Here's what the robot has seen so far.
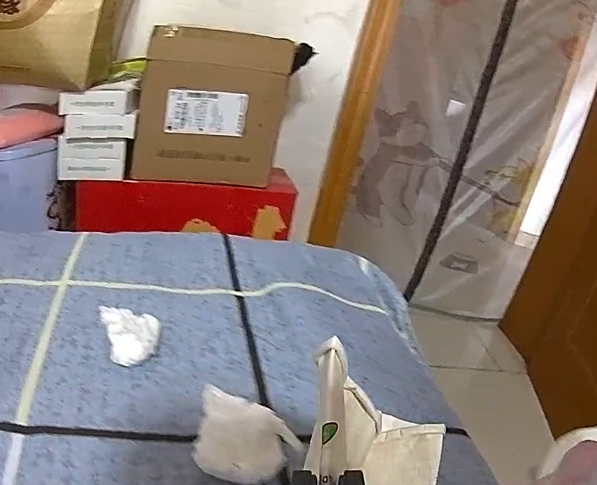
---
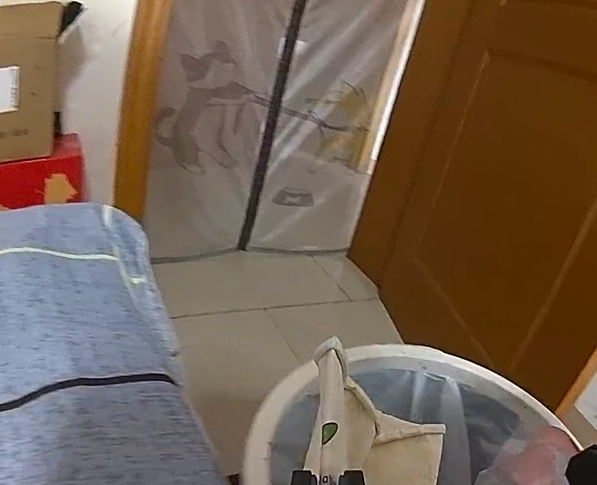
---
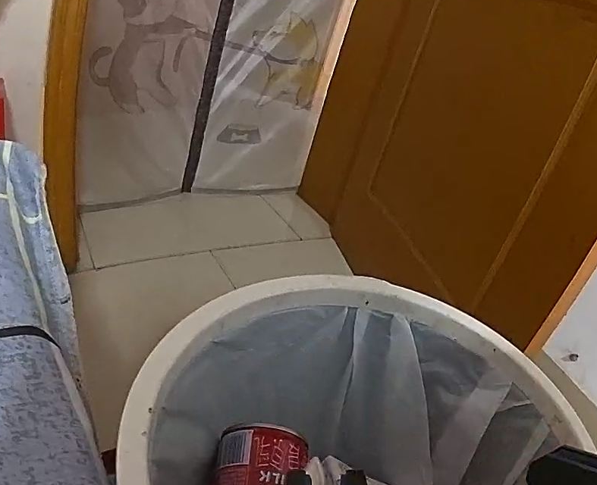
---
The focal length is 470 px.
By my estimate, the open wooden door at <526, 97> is 0.710 m from the camera.
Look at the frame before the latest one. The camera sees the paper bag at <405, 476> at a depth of 0.138 m.
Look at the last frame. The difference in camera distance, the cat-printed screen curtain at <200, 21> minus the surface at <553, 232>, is 0.495 m.
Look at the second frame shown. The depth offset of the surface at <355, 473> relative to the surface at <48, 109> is -0.575 m.
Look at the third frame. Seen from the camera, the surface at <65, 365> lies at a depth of 0.197 m.
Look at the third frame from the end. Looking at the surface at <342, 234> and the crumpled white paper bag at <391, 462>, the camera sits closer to the crumpled white paper bag at <391, 462>.
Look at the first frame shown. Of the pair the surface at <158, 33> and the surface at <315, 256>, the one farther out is the surface at <158, 33>.
